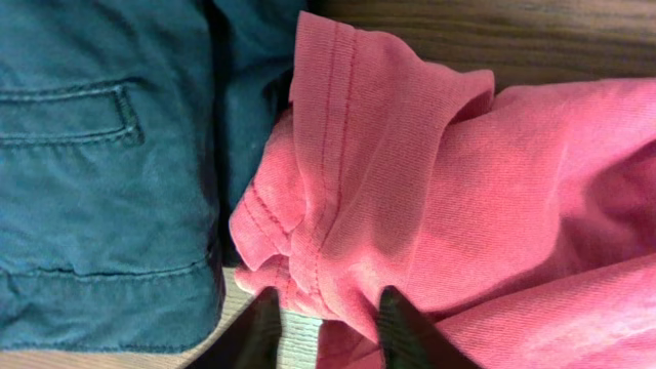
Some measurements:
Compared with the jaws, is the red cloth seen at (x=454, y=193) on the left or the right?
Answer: right
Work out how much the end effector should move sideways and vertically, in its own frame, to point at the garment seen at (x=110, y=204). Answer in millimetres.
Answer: left: 66 mm / up: 23 mm
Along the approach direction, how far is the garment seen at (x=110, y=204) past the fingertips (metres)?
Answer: ~0.017 m
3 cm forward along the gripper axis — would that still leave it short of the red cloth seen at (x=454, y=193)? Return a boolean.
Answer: false
